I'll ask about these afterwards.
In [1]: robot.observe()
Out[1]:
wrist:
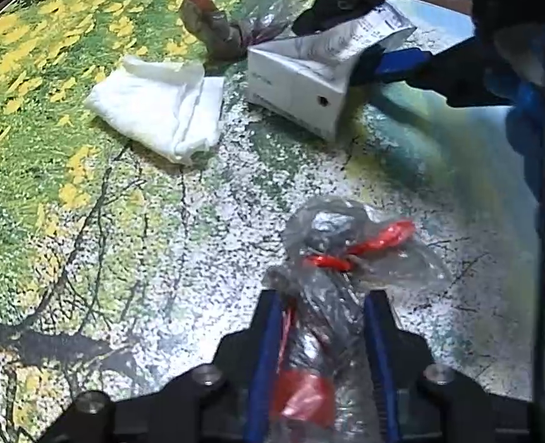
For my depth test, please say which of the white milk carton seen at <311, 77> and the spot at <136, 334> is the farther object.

the white milk carton seen at <311, 77>

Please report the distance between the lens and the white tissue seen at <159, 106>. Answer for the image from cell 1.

about 0.174 meters

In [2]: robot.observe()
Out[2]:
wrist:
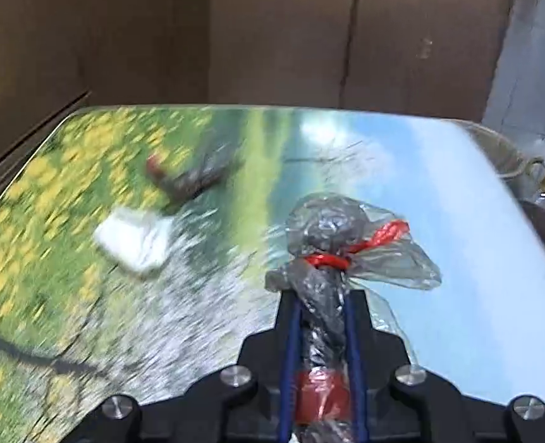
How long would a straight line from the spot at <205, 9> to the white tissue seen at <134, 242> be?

about 0.999 meters

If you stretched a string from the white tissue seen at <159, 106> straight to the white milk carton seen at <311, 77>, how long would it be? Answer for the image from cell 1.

about 0.073 meters

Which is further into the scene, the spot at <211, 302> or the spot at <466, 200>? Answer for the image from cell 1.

the spot at <466, 200>

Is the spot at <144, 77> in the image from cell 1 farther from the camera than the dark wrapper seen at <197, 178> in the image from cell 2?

no

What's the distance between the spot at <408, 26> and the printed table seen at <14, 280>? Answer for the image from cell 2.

about 1.095 meters

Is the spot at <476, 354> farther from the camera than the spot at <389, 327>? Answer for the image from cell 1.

yes

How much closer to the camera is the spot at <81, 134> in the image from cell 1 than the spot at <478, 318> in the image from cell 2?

0.090 meters

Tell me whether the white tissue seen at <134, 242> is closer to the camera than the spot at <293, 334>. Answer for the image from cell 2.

no

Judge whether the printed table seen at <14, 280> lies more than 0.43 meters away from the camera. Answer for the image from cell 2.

no

